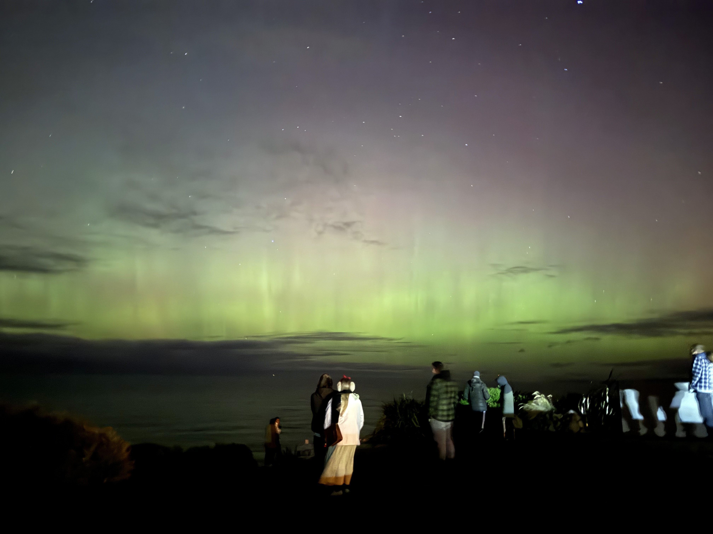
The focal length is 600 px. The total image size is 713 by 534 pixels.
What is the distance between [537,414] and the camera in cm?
1581

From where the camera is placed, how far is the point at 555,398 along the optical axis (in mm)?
19266

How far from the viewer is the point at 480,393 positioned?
45.7 ft

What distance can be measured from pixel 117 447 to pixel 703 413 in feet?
33.0

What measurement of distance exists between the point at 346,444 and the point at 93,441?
3850mm

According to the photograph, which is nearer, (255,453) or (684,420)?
(684,420)

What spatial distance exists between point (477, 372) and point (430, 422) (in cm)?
422

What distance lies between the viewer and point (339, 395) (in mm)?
8664

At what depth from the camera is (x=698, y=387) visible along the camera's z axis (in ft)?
34.9

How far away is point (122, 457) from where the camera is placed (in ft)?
30.7

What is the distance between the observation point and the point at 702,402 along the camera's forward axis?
10.8 meters

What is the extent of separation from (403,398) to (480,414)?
3013 millimetres

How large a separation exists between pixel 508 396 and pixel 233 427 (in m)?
58.8

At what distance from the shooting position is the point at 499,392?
60.5 feet

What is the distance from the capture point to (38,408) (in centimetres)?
923

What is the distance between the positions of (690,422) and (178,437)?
56254 millimetres

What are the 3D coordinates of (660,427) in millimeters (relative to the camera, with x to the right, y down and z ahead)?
(6633, 3523, 13133)

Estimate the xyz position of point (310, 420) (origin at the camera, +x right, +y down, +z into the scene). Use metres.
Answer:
(-6.10, 20.29, 79.56)

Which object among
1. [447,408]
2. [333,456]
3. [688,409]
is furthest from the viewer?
[688,409]

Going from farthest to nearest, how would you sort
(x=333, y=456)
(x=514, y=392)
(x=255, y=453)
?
(x=255, y=453) → (x=514, y=392) → (x=333, y=456)

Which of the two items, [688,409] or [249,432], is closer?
[688,409]

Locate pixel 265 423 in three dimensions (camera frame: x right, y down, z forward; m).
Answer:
(-11.44, 19.66, 75.44)

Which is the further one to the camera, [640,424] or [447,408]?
[640,424]
